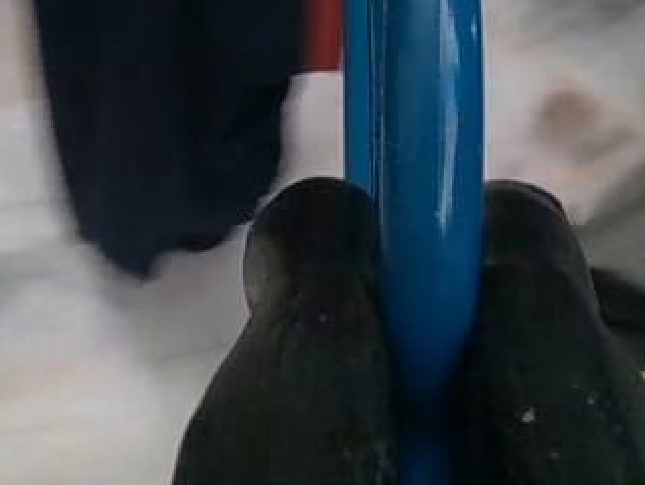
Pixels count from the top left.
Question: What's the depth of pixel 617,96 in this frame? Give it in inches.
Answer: 39.2 inches

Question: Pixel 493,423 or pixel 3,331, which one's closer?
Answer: Pixel 493,423

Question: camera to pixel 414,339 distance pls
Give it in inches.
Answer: 2.8 inches

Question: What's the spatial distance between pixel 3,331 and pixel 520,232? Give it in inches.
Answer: 31.0 inches

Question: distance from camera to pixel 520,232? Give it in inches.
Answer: 3.1 inches

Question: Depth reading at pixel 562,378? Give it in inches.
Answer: 2.5 inches

